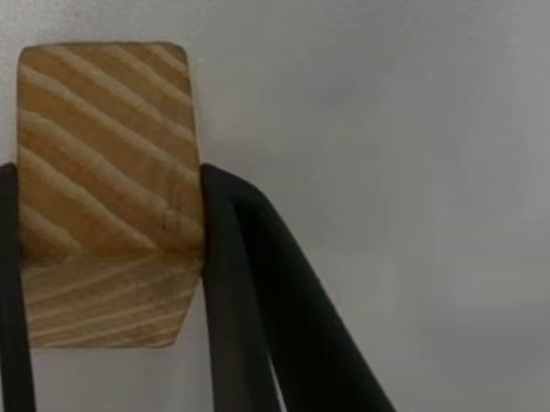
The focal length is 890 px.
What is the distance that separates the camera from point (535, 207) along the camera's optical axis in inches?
5.70

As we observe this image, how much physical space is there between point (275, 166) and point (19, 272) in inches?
1.77

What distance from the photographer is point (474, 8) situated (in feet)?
0.448

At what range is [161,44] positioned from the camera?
0.426 feet

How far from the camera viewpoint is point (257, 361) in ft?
0.308

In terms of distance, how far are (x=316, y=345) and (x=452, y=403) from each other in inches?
2.21

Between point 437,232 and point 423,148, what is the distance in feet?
0.043

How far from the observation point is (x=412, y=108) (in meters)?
0.139

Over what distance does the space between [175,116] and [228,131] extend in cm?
1.8

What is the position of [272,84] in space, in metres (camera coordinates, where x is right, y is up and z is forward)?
(-0.001, 0.018, 0.136)

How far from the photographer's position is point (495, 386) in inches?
5.97

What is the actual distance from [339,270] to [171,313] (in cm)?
3.0

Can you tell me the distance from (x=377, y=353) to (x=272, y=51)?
0.051 m

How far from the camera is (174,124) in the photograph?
11.9cm

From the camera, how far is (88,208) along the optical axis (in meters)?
0.112

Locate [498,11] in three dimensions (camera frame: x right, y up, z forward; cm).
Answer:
(3.0, 2.7, 13.7)

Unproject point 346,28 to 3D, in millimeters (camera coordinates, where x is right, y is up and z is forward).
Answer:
(9, 25, 135)

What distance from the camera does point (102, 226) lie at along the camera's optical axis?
0.112 metres
